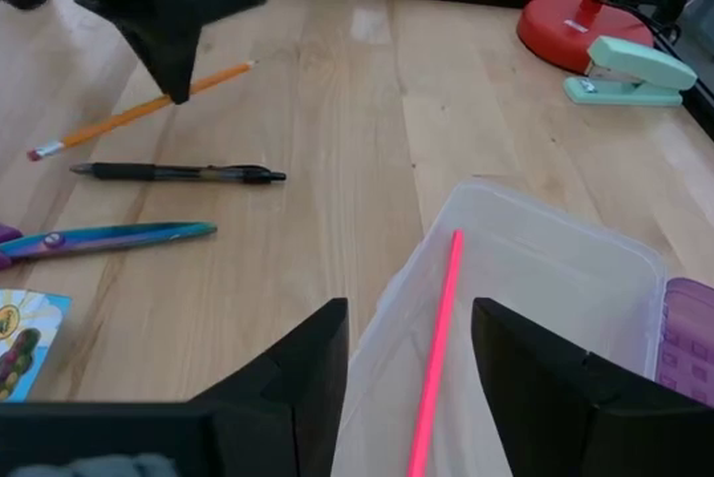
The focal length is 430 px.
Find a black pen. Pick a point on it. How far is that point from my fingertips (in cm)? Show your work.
Where the fingertips would meet: at (409, 314), depth ≈ 10.9 cm
Black pen: at (137, 172), depth ≈ 29.0 cm
Forward = object depth − fingertip depth = 29.0 − 10.9 = 18.1 cm
Right of the fingertips ≈ -16.7 cm
Down from the fingertips ≈ -6.5 cm
Distance = √(forward² + right² + down²) = √(18.1² + (-16.7)² + (-6.5)²) = 25.5 cm
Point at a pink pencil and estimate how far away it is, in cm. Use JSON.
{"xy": [443, 311], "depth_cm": 25.5}
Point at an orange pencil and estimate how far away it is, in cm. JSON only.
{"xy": [146, 109], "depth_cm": 32.1}
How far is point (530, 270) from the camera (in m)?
0.283
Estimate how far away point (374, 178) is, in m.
0.321
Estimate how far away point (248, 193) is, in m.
0.298
